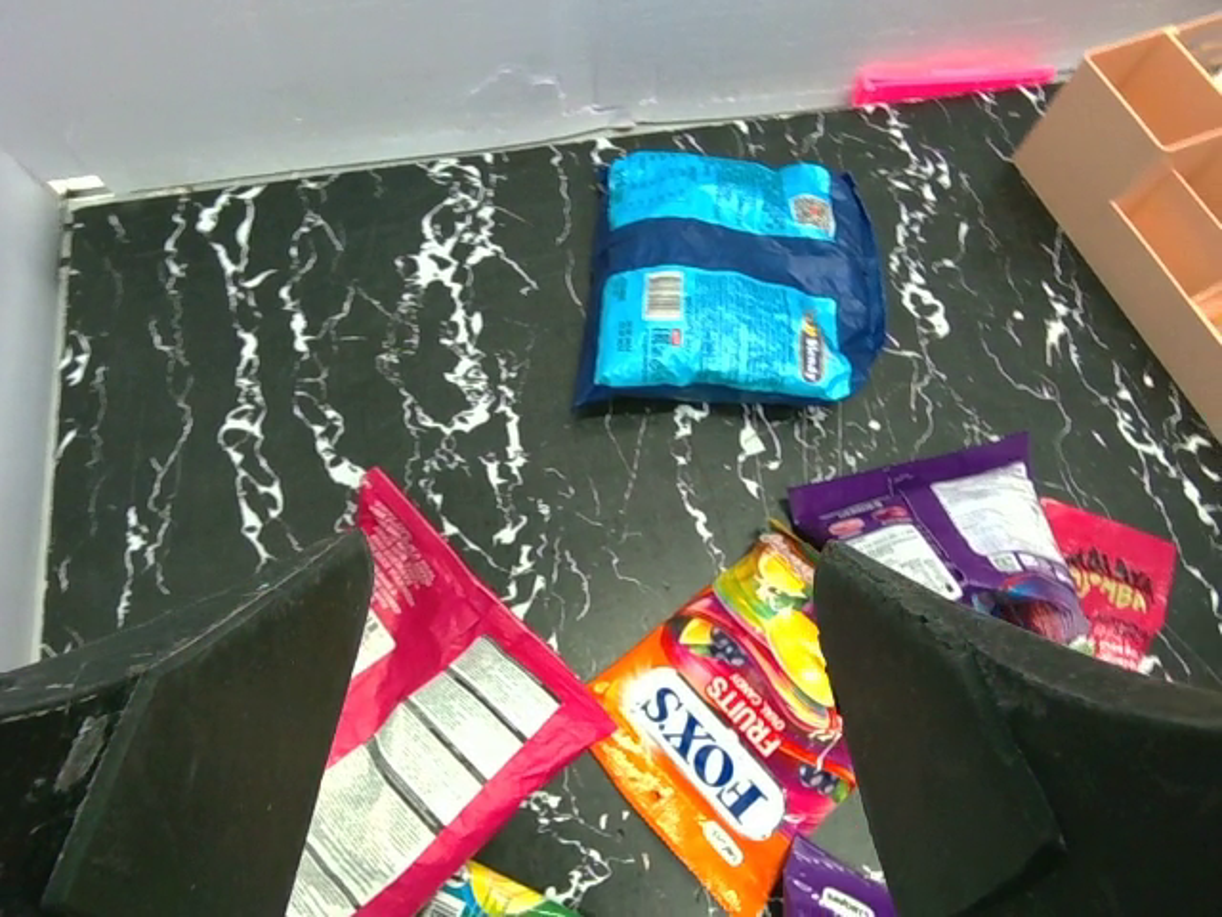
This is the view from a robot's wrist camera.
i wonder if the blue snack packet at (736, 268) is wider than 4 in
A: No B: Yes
B
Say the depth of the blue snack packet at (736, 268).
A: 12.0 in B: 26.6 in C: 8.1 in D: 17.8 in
D
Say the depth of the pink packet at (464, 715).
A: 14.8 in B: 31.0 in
A
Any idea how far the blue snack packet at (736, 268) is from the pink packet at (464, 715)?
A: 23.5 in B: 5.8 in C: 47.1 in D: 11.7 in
D
